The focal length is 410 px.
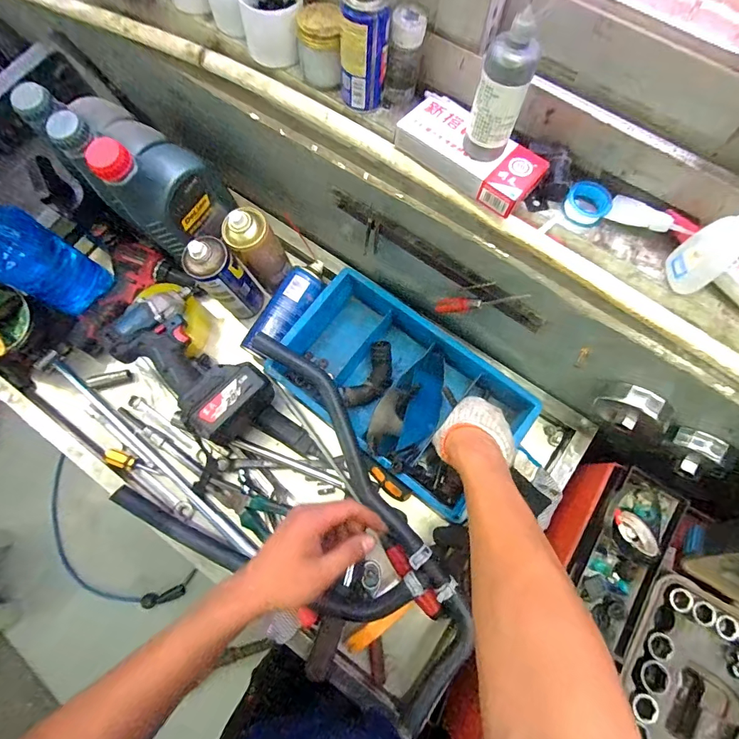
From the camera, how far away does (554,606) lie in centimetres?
27.5

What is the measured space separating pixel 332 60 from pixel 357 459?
1.477 feet

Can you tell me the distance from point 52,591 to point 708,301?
1.943 meters

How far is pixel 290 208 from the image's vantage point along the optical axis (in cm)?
69.8

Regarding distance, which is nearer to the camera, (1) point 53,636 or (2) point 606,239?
(2) point 606,239

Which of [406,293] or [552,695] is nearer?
[552,695]

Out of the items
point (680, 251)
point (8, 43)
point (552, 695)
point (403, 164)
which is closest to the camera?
point (552, 695)

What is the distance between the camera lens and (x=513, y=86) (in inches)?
12.62

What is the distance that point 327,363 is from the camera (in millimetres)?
664

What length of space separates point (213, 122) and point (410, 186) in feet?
1.292

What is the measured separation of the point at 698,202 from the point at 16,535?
1.906m

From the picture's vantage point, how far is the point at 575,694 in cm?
23.5

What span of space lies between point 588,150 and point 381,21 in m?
0.226

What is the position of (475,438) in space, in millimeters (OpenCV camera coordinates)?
(119, 77, 458)

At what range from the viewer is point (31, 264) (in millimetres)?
590

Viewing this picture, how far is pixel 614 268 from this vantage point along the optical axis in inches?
15.29

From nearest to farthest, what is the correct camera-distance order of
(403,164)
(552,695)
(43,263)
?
(552,695), (403,164), (43,263)

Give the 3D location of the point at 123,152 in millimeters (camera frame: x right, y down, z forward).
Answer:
(-293, -259, 488)

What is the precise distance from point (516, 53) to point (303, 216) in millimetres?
450

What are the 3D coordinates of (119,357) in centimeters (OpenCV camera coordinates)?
(-36.1, -1.8, 59.3)

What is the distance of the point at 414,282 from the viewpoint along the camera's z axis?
0.670 metres

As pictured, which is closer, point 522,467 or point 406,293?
point 522,467

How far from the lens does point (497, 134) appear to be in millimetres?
355
